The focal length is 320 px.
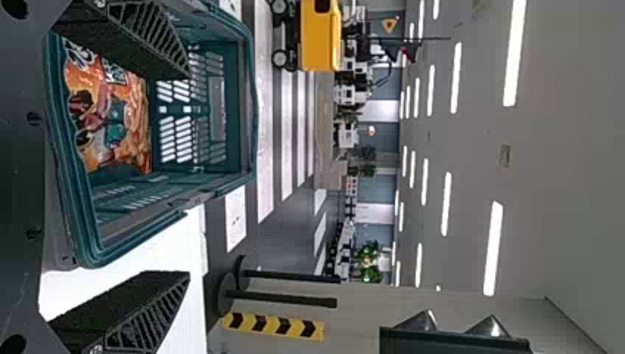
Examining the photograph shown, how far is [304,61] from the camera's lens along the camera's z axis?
3.518 meters

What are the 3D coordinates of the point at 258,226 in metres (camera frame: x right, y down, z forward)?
(-0.551, 0.519, 3.266)

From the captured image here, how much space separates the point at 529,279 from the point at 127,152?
145.98 inches

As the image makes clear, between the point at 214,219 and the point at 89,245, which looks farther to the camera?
the point at 214,219

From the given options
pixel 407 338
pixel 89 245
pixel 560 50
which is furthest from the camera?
pixel 560 50

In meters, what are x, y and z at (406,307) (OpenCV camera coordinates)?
(0.783, 1.108, 2.669)

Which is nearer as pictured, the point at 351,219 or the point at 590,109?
the point at 590,109

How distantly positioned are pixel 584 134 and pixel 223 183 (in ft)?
9.817

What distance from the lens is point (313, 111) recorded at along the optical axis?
615.7cm

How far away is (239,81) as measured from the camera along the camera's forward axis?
1.424ft

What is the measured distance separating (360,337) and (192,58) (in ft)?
7.761

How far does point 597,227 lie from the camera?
2.232 meters

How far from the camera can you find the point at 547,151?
2.875 meters

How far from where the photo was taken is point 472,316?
253.9 cm

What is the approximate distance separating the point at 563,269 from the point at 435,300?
41.20 inches

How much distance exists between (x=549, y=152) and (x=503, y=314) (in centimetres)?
149.0

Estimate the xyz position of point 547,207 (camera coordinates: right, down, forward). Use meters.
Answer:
(2.103, 0.284, 2.836)

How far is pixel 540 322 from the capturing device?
243.9 centimetres

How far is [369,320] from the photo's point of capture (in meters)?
2.479

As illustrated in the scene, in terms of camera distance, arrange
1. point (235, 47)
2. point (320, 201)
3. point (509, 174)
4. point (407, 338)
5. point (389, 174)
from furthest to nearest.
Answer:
point (389, 174) → point (320, 201) → point (509, 174) → point (407, 338) → point (235, 47)

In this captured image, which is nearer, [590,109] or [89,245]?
[89,245]

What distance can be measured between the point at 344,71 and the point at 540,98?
6282 mm

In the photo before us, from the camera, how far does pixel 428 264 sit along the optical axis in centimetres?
747.8
